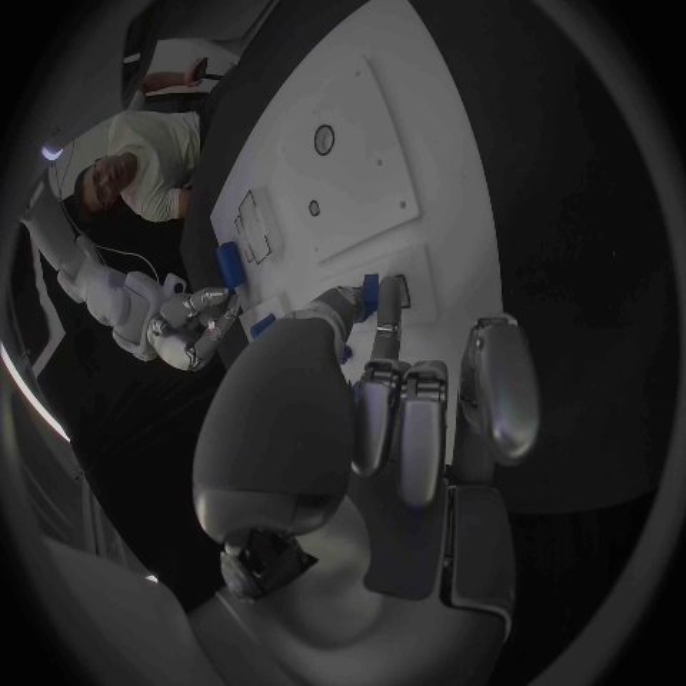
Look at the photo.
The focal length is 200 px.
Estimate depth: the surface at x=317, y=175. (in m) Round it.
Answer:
approximately 0.15 m
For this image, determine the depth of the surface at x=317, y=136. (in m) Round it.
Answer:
approximately 0.13 m
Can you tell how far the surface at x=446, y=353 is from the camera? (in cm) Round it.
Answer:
approximately 16 cm
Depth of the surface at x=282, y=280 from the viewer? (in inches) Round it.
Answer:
approximately 9 in
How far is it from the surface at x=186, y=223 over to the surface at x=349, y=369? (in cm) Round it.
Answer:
approximately 56 cm
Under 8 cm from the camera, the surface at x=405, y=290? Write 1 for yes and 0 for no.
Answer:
0
